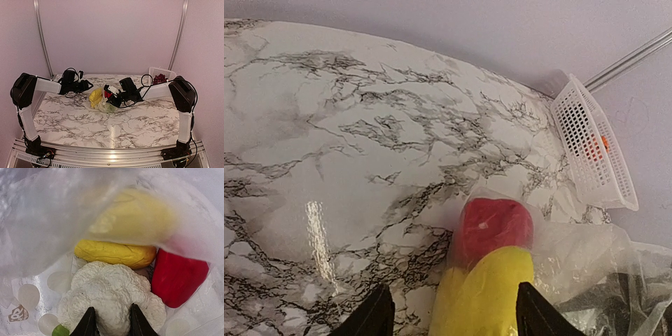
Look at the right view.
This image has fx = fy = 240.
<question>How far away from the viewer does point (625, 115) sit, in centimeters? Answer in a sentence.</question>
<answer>Point (625, 115) appears at a camera distance of 58.8 centimeters.</answer>
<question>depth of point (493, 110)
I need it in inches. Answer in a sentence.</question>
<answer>Point (493, 110) is at a depth of 15.2 inches.</answer>
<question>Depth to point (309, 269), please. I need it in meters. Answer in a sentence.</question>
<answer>From the viewpoint of this photo, point (309, 269) is 0.143 meters away.</answer>
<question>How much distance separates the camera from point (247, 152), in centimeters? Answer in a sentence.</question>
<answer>Point (247, 152) sits 14.0 centimeters from the camera.</answer>
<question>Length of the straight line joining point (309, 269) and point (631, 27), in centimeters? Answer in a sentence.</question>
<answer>Point (309, 269) and point (631, 27) sit about 76.6 centimeters from each other.</answer>
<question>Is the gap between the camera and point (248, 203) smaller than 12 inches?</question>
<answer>yes</answer>
